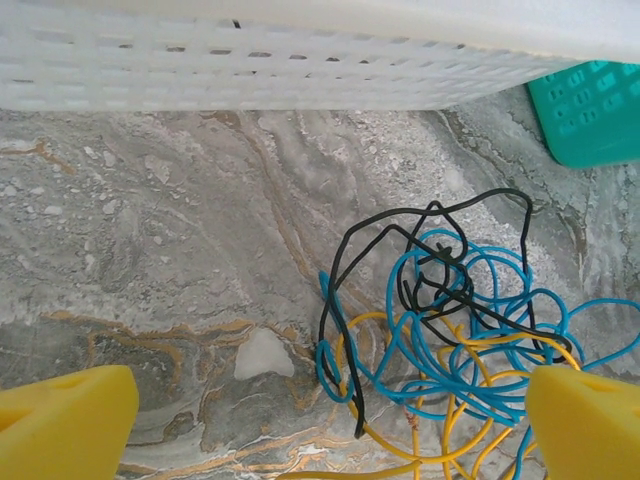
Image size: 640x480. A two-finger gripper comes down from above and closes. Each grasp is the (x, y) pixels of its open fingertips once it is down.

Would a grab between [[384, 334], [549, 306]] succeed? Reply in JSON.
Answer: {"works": false, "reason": "slips"}

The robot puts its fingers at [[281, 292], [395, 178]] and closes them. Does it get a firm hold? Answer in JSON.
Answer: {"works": false, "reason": "misses"}

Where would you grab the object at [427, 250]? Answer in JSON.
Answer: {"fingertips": [[414, 446], [520, 288]]}

